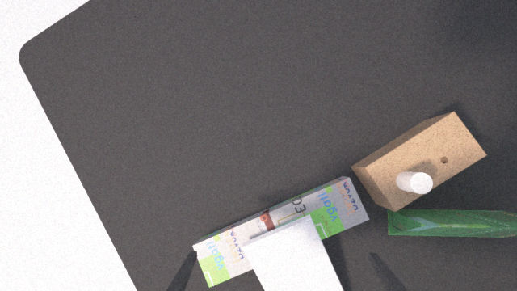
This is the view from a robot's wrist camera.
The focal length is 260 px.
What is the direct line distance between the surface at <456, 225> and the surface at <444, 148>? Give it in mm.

51 mm

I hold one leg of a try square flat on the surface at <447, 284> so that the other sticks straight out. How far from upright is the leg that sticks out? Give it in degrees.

0°

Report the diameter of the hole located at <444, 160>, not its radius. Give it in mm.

5 mm

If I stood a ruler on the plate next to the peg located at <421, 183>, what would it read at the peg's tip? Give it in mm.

20 mm

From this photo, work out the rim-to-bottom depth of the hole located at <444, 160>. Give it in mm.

5 mm

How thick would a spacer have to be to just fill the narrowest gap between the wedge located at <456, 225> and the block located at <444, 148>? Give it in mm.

8 mm

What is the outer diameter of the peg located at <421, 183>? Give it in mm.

13 mm

